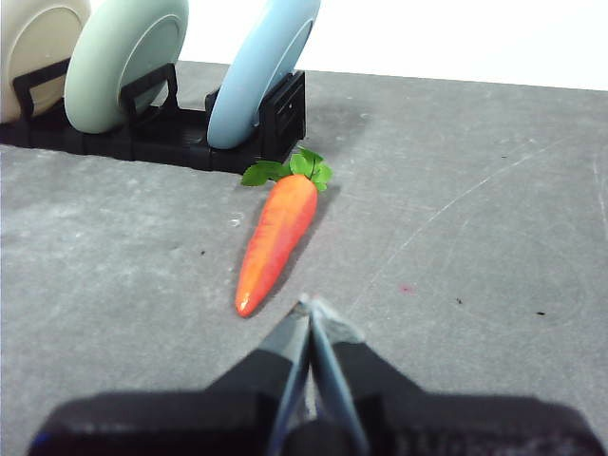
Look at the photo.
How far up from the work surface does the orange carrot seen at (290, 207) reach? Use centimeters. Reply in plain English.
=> In this pose, the height of the orange carrot seen at (290, 207) is 3.8cm.
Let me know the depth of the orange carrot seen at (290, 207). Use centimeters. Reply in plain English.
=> The orange carrot seen at (290, 207) appears at a camera distance of 33.6cm.
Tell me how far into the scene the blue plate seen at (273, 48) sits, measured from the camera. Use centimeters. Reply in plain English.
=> Along the camera's viewing axis, the blue plate seen at (273, 48) is 35.7cm out.
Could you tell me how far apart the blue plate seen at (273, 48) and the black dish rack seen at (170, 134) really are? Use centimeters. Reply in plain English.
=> Going straight from the blue plate seen at (273, 48) to the black dish rack seen at (170, 134) covers 20.3cm.
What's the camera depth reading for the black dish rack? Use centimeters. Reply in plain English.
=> The camera is separated from the black dish rack by 50.5cm.
